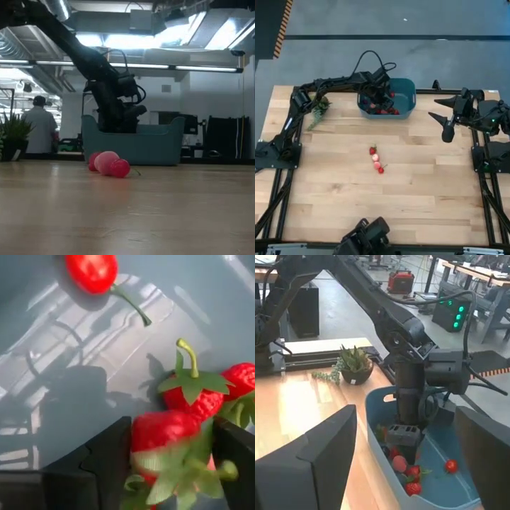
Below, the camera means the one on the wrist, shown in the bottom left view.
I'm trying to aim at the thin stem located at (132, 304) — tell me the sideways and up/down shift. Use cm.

left by 1.8 cm and up by 5.4 cm

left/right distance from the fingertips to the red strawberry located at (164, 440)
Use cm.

left by 0.3 cm

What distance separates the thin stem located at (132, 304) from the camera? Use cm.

12.8 cm

